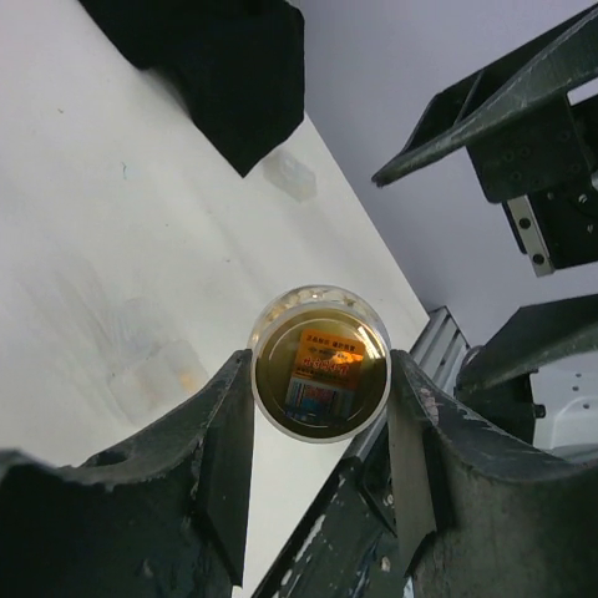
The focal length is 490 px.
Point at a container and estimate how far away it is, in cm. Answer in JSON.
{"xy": [320, 368], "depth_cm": 13.2}
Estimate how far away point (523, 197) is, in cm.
23.5
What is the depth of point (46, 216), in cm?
31.8
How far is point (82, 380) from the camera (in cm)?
29.2
